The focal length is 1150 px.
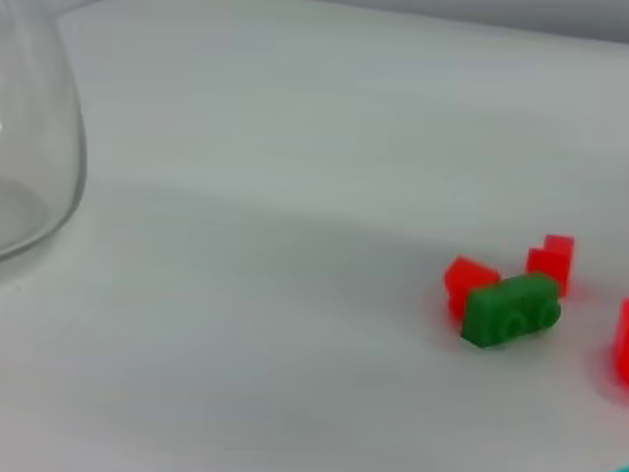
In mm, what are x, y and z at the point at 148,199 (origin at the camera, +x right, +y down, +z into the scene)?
(-64, -14, 443)

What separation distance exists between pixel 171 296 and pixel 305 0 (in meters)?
0.466

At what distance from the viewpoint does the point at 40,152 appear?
1.240 ft

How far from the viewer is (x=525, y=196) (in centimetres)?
47.7

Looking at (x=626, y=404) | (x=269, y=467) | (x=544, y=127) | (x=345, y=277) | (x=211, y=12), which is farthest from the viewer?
(x=211, y=12)

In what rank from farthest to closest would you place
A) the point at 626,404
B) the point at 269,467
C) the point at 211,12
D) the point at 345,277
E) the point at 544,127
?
1. the point at 211,12
2. the point at 544,127
3. the point at 345,277
4. the point at 626,404
5. the point at 269,467

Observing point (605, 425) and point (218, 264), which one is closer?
point (605, 425)

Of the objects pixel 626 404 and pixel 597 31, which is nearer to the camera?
pixel 626 404

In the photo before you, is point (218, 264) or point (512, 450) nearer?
point (512, 450)

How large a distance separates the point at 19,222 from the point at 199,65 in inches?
10.36

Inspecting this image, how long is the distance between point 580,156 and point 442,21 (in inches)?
10.13

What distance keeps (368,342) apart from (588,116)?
0.275 metres

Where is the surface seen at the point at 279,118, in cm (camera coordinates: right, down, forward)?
(-1.7, -5.6, 54.9)

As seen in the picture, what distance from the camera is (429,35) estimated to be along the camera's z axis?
2.375 feet

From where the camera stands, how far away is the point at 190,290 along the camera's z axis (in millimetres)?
374

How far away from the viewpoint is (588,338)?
14.46 inches

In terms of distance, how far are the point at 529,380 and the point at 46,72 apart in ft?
0.595

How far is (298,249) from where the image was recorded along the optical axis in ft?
1.353

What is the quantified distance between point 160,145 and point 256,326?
0.170 meters

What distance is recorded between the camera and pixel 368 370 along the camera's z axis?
0.337 meters

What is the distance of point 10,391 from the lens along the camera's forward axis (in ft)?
1.020

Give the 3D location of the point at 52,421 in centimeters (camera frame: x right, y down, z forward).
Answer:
(-6.9, 4.9, 29.9)

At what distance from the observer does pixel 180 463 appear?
0.941 ft
